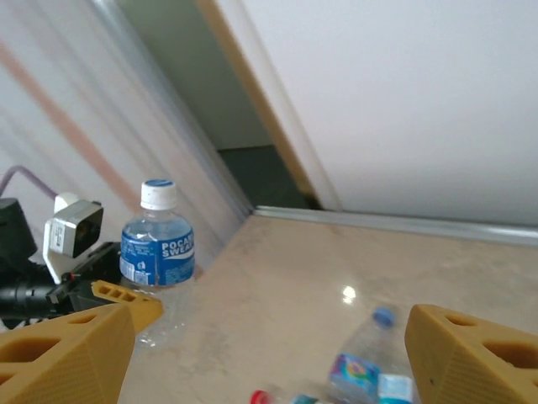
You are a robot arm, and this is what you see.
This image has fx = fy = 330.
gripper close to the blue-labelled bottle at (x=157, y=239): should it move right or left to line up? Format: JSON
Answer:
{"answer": "left"}
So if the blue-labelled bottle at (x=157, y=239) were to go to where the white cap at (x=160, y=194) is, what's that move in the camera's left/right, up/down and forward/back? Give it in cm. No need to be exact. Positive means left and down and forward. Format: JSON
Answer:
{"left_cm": 0, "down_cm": -4, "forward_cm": 0}
